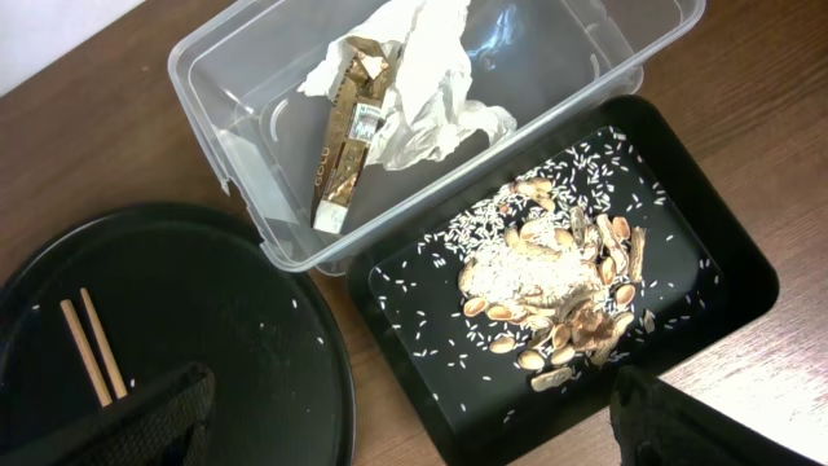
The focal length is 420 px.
Determine the lateral and vertical displacement of the end effector required to align it with the shallow black rectangular tray near 489,420 in the gripper's frame. Measure in inches. Use a full sentence.
=> Aiming the tool tip at the shallow black rectangular tray near 489,420 without moving forward requires 2 inches right and 8 inches down.
Report the distance the shallow black rectangular tray near 489,420 lies ahead of the fingertips along the gripper's heading. Measure in inches. Use a full sentence.
=> The approach depth from the fingertips to the shallow black rectangular tray near 489,420 is about 7 inches.
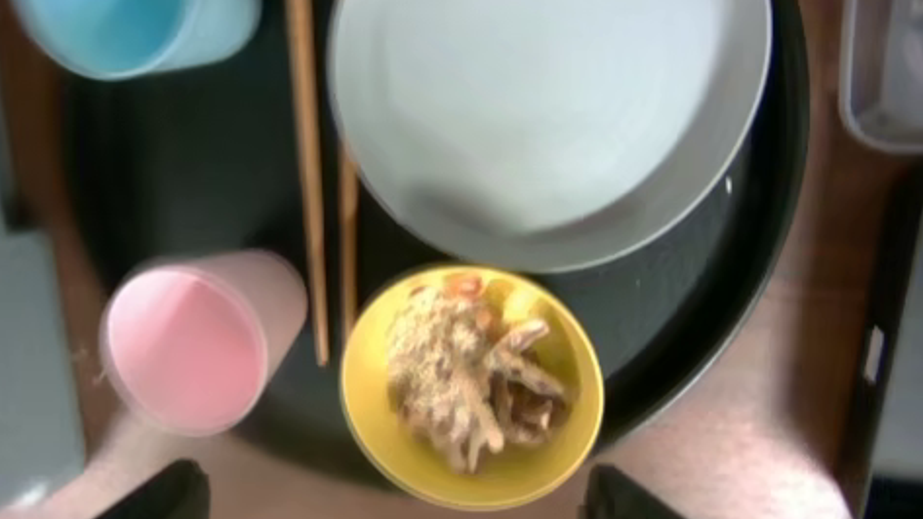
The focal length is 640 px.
Report the distance the yellow bowl near 520,475 lies ahead of the fingertips along the gripper's heading. Measure in inches. Use a full sentence.
=> The approach depth from the fingertips to the yellow bowl near 520,475 is about 7 inches.
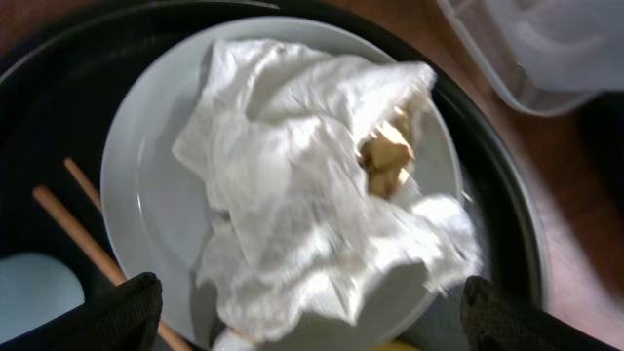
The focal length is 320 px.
Report the distance the thin wooden chopstick near 44,196 lies ahead of the fingertips along the gripper's heading. Measure in inches. Use a full sentence.
=> The approach depth from the fingertips to the thin wooden chopstick near 44,196 is about 4 inches.
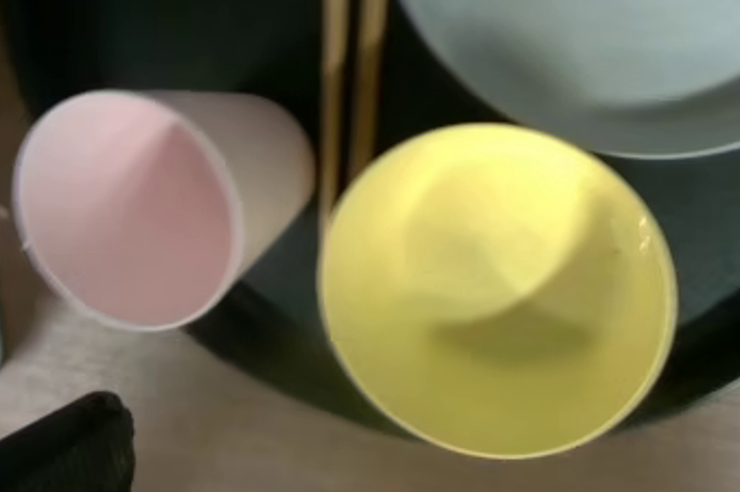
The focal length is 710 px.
Report the distance the yellow bowl near 498,274 lies ahead of the fingertips along the gripper's heading. Measure in inches. Use a full sentence.
=> The approach depth from the fingertips to the yellow bowl near 498,274 is about 7 inches.
